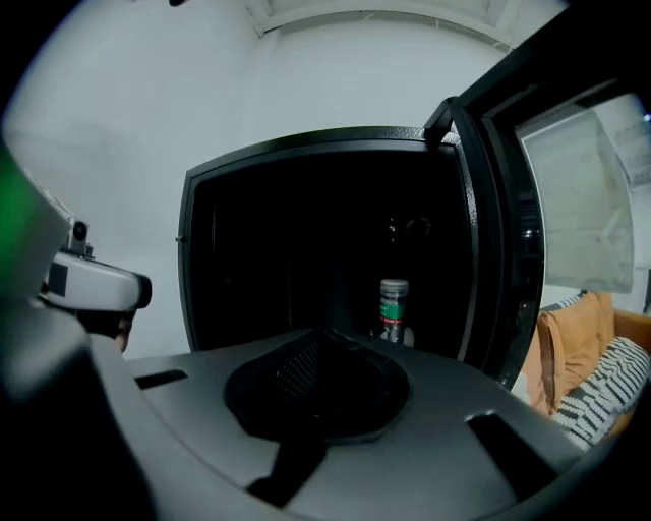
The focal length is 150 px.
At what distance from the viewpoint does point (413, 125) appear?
0.41m

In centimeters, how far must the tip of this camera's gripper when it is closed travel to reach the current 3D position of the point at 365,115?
69.1

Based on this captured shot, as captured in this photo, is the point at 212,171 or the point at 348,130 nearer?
the point at 348,130

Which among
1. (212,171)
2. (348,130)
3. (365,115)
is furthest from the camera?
(365,115)

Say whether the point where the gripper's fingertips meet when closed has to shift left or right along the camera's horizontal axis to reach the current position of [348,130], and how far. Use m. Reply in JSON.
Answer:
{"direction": "right", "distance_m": 0.032}

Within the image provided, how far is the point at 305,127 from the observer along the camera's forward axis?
49.1 centimetres

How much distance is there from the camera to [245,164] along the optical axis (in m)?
0.15

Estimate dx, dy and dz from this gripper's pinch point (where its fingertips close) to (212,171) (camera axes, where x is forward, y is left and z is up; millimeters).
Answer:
(59, 146, 167)

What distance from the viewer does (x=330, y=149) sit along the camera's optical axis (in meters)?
0.14

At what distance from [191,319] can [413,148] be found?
352mm

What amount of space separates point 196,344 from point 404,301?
1.026 ft

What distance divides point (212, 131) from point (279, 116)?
0.31 meters

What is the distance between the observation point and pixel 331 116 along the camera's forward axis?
0.47 m

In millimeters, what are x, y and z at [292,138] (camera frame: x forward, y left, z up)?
(144, 36, 129)

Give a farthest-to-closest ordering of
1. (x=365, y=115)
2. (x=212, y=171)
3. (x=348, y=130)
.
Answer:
(x=365, y=115) → (x=212, y=171) → (x=348, y=130)

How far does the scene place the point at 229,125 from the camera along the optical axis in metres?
0.50

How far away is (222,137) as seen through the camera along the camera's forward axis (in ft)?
1.66

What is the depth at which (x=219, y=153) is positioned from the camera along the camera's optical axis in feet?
1.67

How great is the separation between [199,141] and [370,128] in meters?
0.72

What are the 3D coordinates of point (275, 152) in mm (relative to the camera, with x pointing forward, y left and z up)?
(148, 55, 115)

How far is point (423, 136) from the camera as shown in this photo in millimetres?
119

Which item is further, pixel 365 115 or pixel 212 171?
pixel 365 115

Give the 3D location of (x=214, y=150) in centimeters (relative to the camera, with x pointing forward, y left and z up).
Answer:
(51.1, 48.9, 46.7)

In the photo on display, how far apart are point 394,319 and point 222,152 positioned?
0.81 metres
